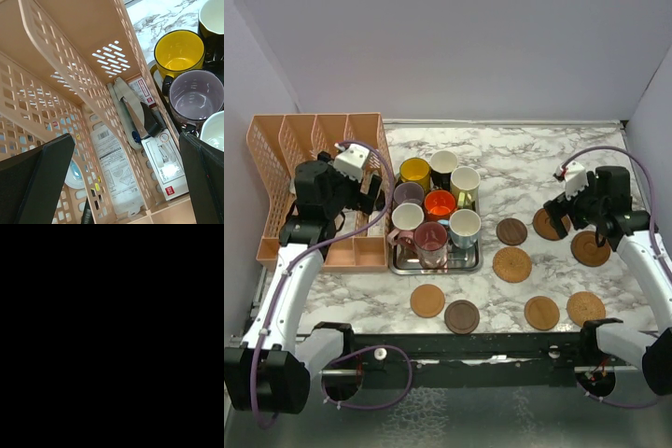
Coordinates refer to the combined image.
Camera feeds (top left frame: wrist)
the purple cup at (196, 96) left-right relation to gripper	right
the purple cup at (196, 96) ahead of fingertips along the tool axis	17.9 cm
